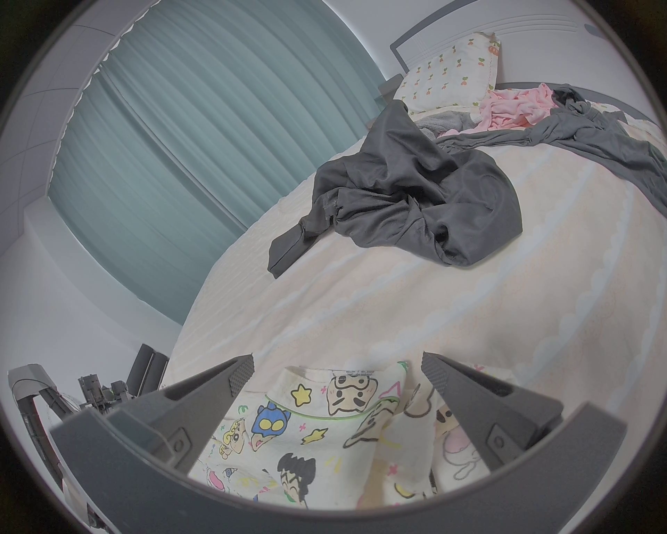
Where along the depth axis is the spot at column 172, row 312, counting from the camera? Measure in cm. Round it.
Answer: Approximately 171cm
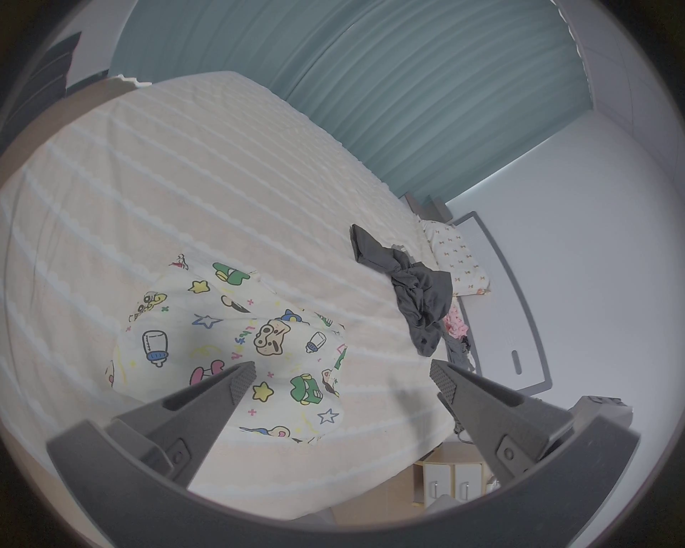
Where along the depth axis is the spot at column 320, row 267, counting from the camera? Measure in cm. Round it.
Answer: Approximately 40cm
